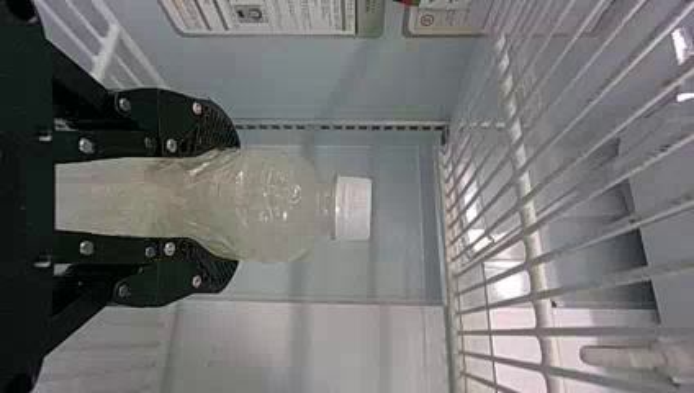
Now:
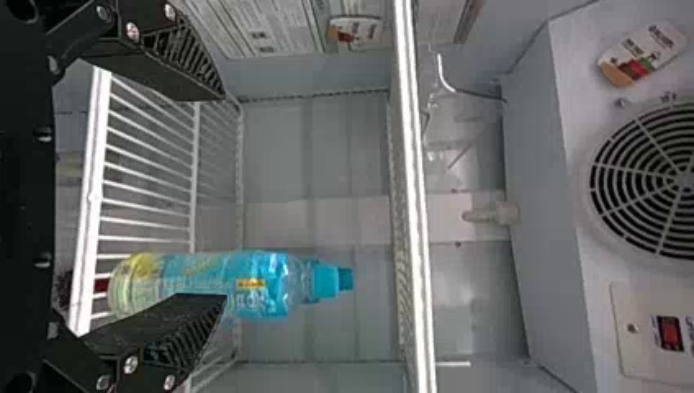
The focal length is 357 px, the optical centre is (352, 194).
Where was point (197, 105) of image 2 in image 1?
hidden
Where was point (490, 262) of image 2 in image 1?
out of view
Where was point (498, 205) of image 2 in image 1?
[667, 345]
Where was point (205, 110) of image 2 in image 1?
hidden
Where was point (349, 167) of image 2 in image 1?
[372, 248]
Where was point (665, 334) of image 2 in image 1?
out of view
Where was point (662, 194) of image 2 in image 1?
out of view
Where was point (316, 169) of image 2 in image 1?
[316, 246]
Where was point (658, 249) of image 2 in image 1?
out of view
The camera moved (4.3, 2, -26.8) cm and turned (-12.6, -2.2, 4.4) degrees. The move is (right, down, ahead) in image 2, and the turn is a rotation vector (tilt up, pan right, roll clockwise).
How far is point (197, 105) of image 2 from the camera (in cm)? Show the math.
Match in image 1: hidden, so can't triangulate
Depth by eye ≈ 49.3 cm
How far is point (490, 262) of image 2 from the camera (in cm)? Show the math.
Match in image 1: out of view, so can't triangulate
Depth by eye ≈ 60.4 cm
